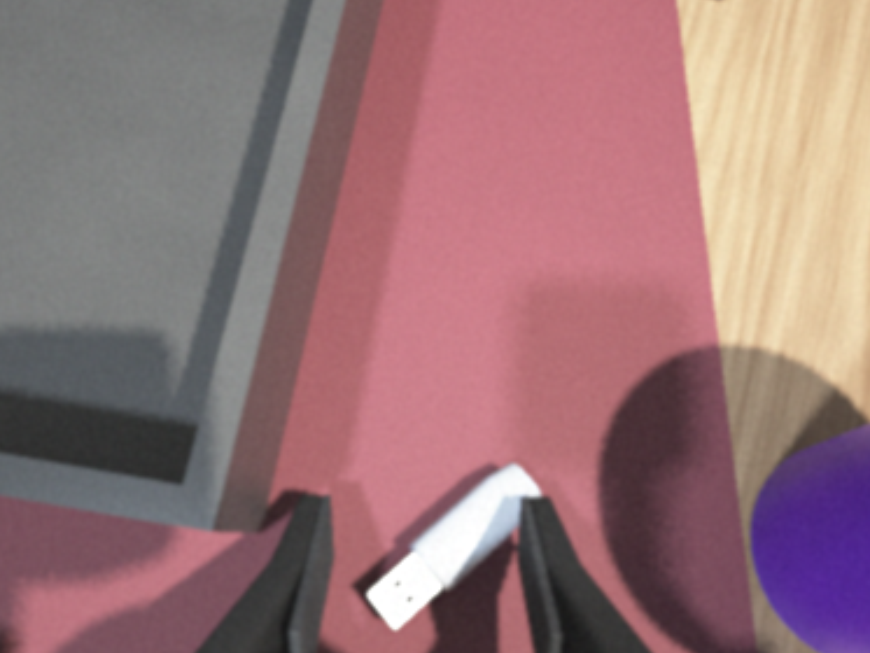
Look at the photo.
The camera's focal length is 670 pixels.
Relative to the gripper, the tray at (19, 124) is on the left.
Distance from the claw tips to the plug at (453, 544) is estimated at 6 mm.
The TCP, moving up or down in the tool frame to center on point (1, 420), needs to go 15 mm up.
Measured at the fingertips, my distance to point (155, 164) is 101 mm.
